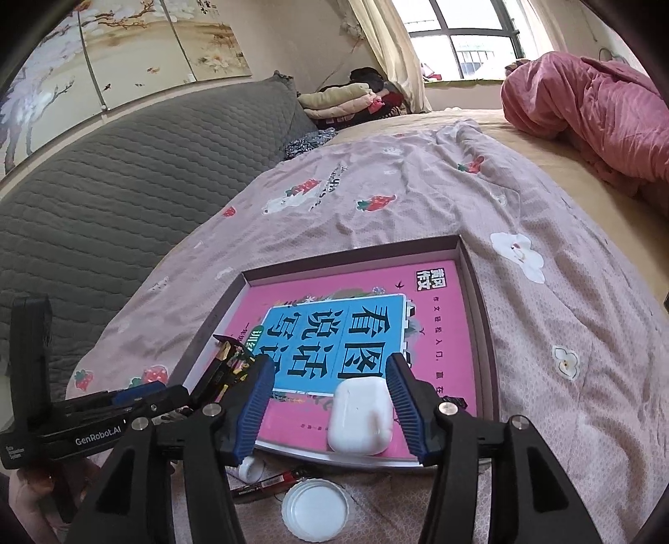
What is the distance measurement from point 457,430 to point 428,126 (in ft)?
4.001

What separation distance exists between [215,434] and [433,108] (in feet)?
9.715

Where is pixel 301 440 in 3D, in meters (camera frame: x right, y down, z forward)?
(-0.024, 0.115, 0.175)

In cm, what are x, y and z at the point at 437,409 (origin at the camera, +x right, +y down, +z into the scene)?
(3.5, 3.9, 7.4)

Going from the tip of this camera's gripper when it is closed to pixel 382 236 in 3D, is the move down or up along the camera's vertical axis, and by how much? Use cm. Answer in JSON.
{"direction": "up", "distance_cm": 11.9}

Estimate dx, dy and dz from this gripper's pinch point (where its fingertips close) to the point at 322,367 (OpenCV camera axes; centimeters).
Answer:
(-1.0, 3.1, 9.5)

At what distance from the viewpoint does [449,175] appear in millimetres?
445

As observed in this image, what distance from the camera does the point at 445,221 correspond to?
1.110 feet

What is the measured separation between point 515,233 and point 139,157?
3.371 ft

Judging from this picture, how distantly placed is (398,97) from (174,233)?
2221 millimetres

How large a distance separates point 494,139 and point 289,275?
770 millimetres

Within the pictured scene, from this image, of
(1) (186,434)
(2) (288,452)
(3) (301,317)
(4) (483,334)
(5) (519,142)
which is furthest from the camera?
(5) (519,142)

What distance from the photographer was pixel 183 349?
0.327 m

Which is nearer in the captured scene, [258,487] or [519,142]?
[258,487]

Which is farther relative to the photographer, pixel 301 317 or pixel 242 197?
pixel 242 197

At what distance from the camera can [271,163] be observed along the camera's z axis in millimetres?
1176

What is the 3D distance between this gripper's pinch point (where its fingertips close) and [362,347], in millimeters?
101

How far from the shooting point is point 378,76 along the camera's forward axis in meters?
1.789

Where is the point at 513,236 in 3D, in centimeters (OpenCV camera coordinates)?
(23.9, -7.4, 27.1)

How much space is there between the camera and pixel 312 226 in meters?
0.457

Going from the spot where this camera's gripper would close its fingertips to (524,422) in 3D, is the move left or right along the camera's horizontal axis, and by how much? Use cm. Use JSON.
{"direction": "right", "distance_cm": 6.4}

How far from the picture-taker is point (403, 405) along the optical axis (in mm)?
90

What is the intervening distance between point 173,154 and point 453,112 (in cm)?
145.2

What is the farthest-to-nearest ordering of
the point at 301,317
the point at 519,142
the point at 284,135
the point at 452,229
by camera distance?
the point at 284,135 → the point at 519,142 → the point at 452,229 → the point at 301,317

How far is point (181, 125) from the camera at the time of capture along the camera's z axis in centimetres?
73.3

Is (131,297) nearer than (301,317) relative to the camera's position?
No

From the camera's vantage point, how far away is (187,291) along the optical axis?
440 mm
